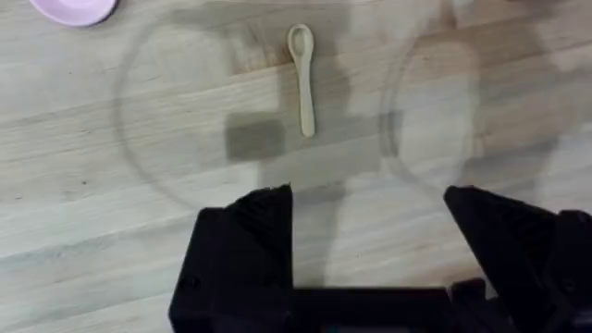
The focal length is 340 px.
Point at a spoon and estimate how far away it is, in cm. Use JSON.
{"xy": [302, 78], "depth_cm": 34.2}
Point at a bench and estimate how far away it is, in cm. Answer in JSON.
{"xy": [112, 222], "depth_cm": 36.6}
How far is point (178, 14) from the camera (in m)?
0.315
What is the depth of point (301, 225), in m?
0.392
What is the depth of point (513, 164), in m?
0.408
